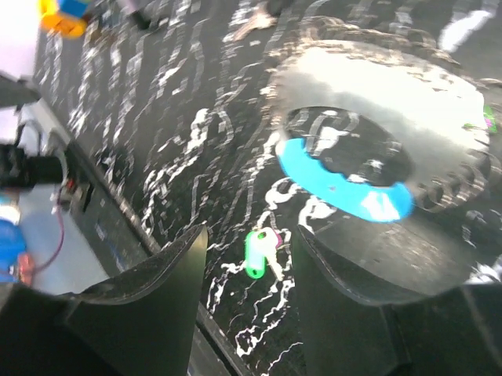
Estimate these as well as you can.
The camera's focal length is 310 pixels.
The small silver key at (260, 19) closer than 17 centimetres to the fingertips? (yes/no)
no
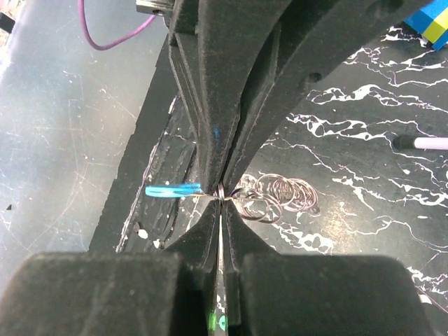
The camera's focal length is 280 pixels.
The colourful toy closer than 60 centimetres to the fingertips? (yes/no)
yes
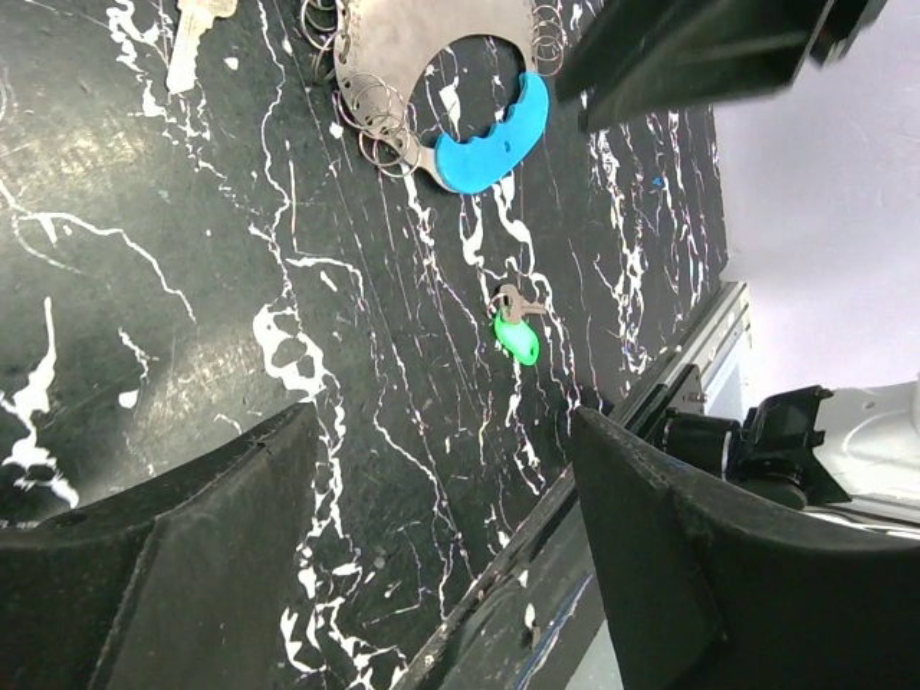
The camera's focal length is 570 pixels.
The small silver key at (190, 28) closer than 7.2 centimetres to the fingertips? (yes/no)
no
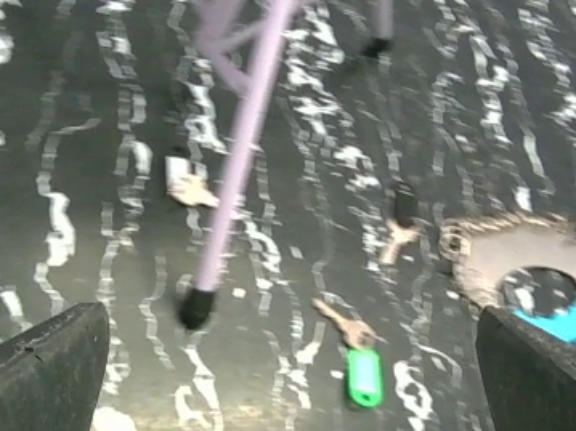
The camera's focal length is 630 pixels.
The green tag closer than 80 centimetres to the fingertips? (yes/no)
yes
